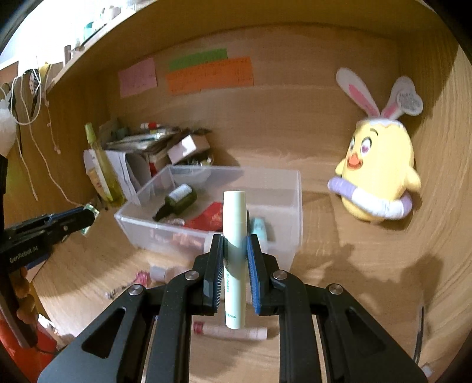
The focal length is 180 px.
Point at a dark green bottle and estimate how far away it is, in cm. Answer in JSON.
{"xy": [178, 202], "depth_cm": 31.8}
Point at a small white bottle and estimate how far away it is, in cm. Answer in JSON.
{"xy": [159, 272], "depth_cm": 21.8}
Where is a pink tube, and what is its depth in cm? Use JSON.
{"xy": [233, 331], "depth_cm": 16.2}
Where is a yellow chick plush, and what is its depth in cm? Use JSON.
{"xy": [380, 174], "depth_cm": 19.6}
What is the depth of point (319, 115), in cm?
31.2
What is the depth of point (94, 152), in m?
0.312
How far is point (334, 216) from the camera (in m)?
0.290
